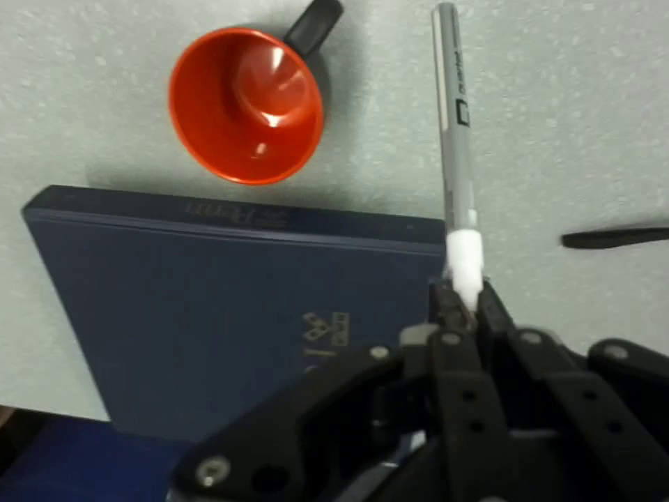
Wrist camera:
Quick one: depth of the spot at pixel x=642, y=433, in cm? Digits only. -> 8.4
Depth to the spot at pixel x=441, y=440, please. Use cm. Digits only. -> 8.6
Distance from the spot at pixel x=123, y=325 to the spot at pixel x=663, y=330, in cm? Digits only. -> 45.3
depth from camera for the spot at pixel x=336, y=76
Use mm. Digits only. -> 359
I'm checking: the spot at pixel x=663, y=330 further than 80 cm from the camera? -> No.
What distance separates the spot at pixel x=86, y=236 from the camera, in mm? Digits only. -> 367
